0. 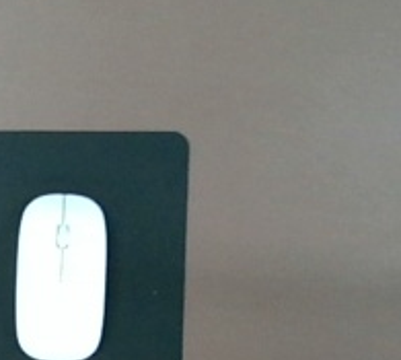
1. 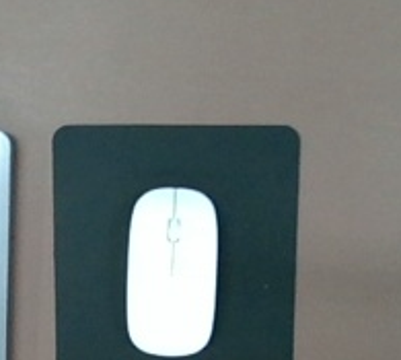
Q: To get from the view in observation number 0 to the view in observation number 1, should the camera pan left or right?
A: Left.
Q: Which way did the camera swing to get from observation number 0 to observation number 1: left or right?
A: Left.
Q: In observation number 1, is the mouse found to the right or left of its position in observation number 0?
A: Right.
